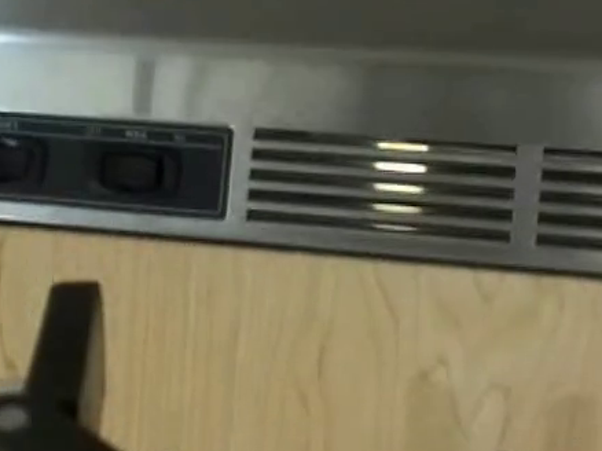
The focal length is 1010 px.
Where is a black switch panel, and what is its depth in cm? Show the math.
Location: (72, 164)
Endpoints: (21, 201), (27, 115)
Apparent size = sqrt((27 - 21)**2 + (201 - 115)**2) = 86 px
Physical size ~ 2.9 cm
Distance from the camera = focal length * physical size / apparent size = 1010 * 2.9 / 86 = 34.1 cm
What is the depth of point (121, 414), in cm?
33.4
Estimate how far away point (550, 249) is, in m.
0.306
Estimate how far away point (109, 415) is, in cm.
33.5
